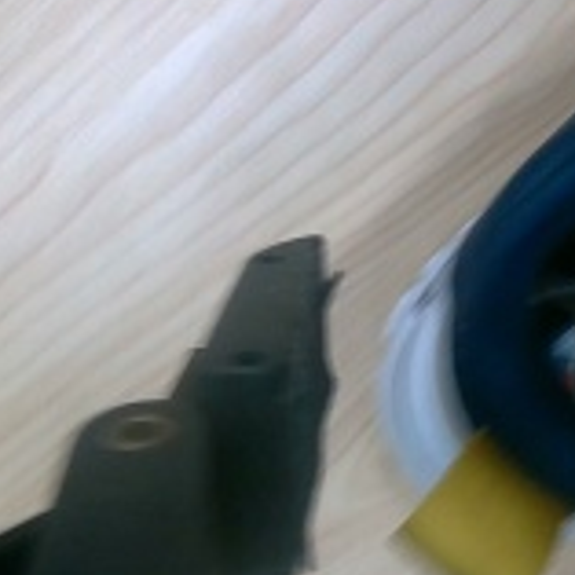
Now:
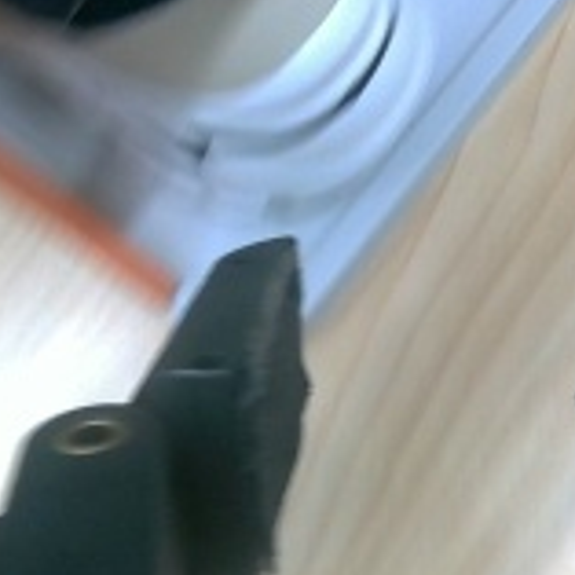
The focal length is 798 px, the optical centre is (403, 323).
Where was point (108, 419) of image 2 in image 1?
on the gripper
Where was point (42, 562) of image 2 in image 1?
on the gripper
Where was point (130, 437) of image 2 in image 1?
on the gripper
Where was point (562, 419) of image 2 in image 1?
out of view
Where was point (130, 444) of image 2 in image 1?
on the gripper
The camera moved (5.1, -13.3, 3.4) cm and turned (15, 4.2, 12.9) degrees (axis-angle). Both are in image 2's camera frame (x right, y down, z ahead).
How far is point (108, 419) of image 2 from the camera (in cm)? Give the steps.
Same point in image 1: it moves with the camera, so can't triangulate
Depth ≈ 7.8 cm
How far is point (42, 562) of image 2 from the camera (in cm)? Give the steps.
Same point in image 1: it moves with the camera, so can't triangulate
Depth ≈ 6.0 cm
